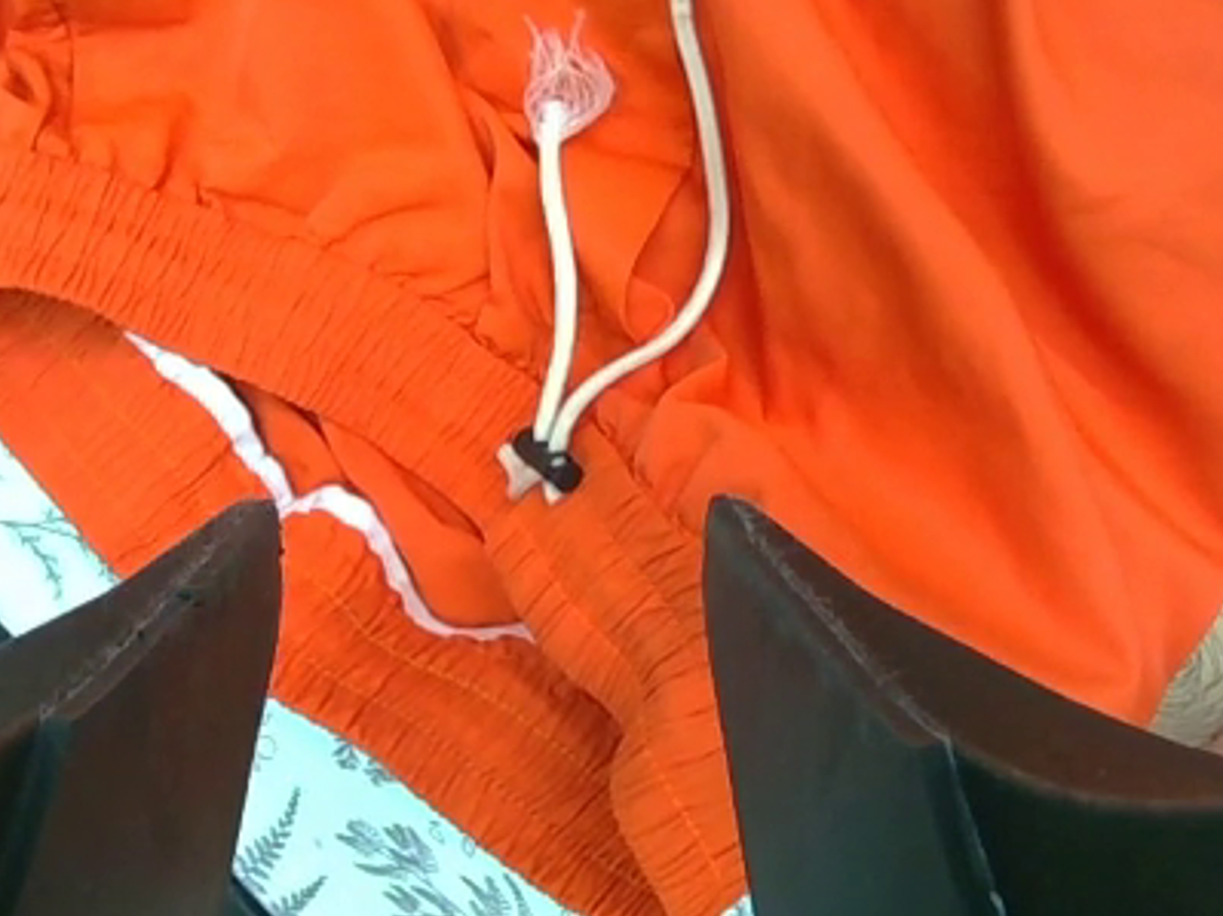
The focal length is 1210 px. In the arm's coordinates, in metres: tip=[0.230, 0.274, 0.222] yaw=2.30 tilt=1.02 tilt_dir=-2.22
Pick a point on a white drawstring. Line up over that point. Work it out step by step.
White drawstring: at (537, 458)
Spot straight below the gripper: (669, 519)
Error right in the picture ≈ -0.038 m
Error up in the picture ≈ 0.016 m
Picture right, in the arm's axes = (cos(yaw), sin(yaw)) = (cos(2.30), sin(2.30)) = (-0.666, 0.746)
Picture up, in the arm's axes = (-sin(yaw), cos(yaw)) = (-0.746, -0.666)
Move = error right × picture right + error up × picture up = -0.038 × (-0.666, 0.746) + 0.016 × (-0.746, -0.666) = (0.013, -0.039) m
New position = tip + move = (0.230, 0.274) + (0.013, -0.039) = (0.243, 0.235) m
Distance to move = √(0.013² + (-0.039)²) = 0.041 m
Already lined up (within 0.02 m)? 0.041 ≥ 0.02, so no
